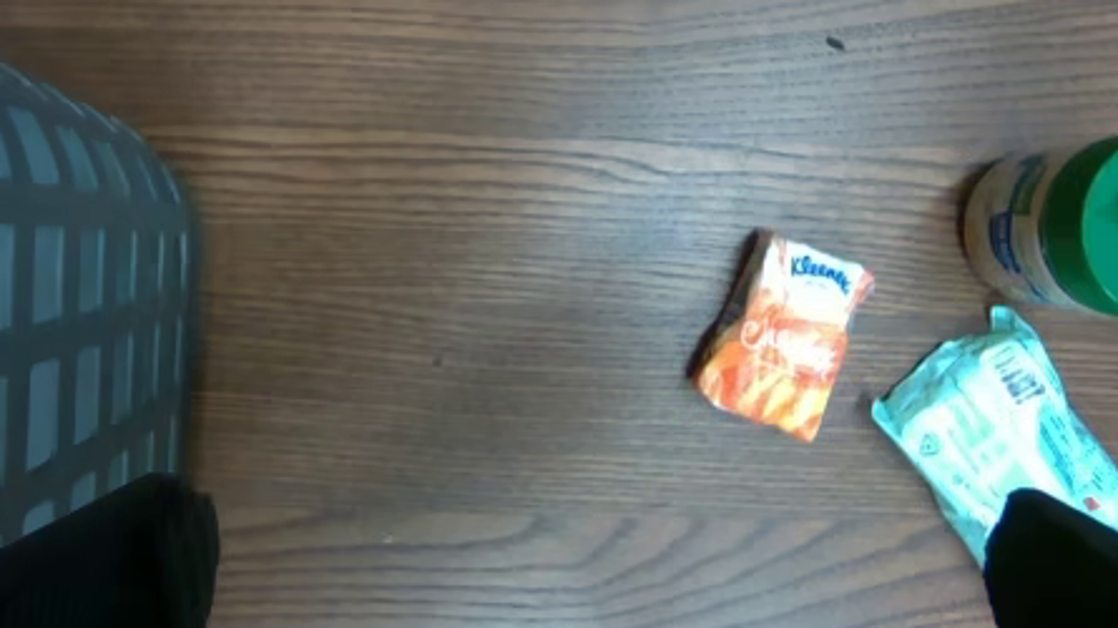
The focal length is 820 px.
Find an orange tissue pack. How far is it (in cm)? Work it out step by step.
Pixel: (780, 335)
Edge pixels: (750, 417), (813, 250)
Apparent span = sqrt((813 - 750)^2 + (417 - 250)^2) = 178 px
Actual span: about 7.2 cm
Depth = focal length * actual span / apparent span = 820 * 7.2 / 178 = 33.2 cm
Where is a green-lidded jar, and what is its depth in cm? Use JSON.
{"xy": [1114, 222], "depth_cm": 27.6}
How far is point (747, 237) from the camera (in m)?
0.356
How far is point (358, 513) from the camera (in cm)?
35.1
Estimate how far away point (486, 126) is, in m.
0.351
